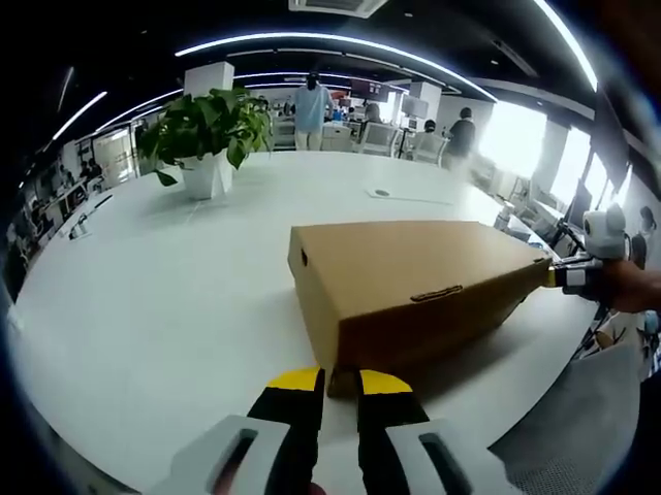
Q: From this vantage point, how far off is the surface at [455, 362], in centimeters?
A: 21.8
Q: For this image, determine the depth of the surface at [186, 171]. Measure in centimeters.
A: 39.7
Q: What distance separates the surface at [369, 143] from the camera, in centimeters?
A: 228.6
